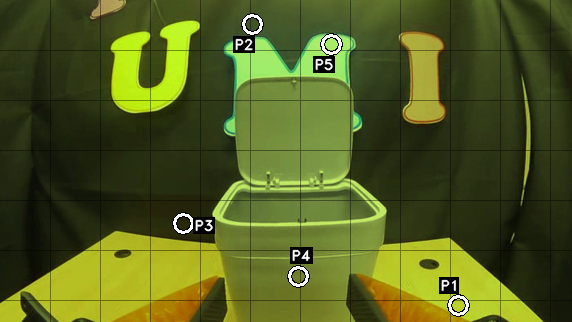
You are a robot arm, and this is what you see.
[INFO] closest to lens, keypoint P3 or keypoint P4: keypoint P4
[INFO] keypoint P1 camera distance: 38.5 cm
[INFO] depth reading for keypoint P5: 58.6 cm
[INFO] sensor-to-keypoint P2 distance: 59.6 cm
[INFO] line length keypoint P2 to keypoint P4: 64.8 cm
